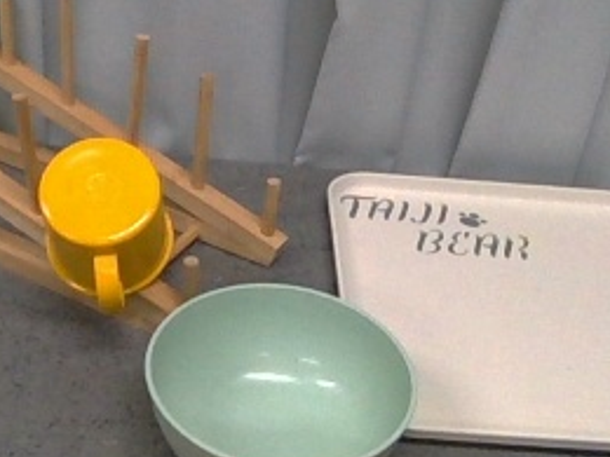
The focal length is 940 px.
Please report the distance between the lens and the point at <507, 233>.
72.7 cm
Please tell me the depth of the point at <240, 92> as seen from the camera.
73.2 cm
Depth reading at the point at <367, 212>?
72.9 cm
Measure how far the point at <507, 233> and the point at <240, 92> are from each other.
23.0 cm
